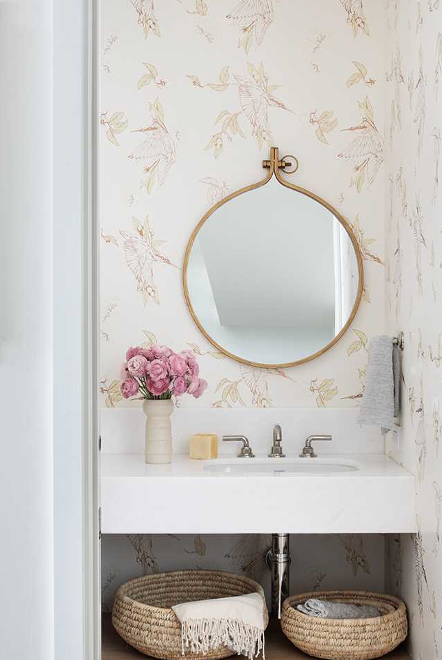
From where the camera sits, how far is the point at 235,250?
9.73ft

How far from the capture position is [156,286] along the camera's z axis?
9.73 ft

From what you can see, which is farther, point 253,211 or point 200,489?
point 253,211

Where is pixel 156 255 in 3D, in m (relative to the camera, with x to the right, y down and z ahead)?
(-0.23, -0.27, 2.97)

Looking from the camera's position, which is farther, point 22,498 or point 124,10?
point 124,10

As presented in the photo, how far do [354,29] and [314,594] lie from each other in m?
1.98

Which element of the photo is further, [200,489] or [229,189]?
[229,189]

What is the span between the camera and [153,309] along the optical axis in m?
2.96

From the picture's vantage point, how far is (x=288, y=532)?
2.38 meters

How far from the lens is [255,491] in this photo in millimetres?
2382

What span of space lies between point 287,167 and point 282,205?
0.45 feet

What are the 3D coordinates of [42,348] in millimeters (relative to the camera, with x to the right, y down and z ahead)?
(-313, 33, 1431)

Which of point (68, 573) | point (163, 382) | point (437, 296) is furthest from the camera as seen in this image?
point (163, 382)

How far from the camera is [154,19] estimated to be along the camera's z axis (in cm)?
298

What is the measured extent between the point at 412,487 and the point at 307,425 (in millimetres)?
590

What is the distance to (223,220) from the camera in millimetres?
2957

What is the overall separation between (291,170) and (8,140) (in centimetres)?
166

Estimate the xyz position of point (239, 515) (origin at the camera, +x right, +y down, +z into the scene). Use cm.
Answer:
(5, 54, 238)

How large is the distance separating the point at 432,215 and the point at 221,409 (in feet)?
3.53

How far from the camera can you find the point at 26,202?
144 centimetres

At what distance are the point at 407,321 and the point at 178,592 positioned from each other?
3.84ft

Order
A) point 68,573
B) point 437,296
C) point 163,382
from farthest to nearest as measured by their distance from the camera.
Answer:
1. point 163,382
2. point 437,296
3. point 68,573

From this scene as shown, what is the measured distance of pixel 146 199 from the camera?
297 cm
